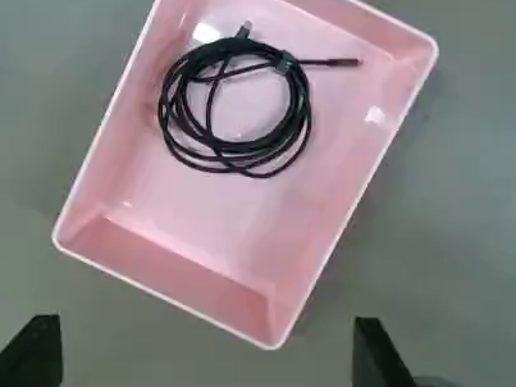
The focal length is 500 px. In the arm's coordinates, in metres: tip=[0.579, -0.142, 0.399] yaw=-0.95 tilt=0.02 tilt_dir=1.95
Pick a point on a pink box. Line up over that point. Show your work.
Pink box: at (236, 249)
Spot straight below the gripper: (241, 166)
Gap right in the picture ≈ -0.006 m
Gap up in the picture ≈ -0.096 m
Picture right, in the arm's axes = (cos(yaw), sin(yaw)) = (cos(-0.95), sin(-0.95)) = (0.582, -0.813)
Picture up, in the arm's axes = (-sin(yaw), cos(yaw)) = (0.813, 0.582)
Move = gap right × picture right + gap up × picture up = -0.006 × (0.582, -0.813) + (-0.096) × (0.813, 0.582) = (-0.082, -0.051) m
Target = tip + move = (0.579, -0.142) + (-0.082, -0.051) = (0.497, -0.193) m
Distance to move = √((-0.082)² + (-0.051)²) = 0.097 m
Already lined up (within 0.02 m)? 0.097 ≥ 0.02, so no
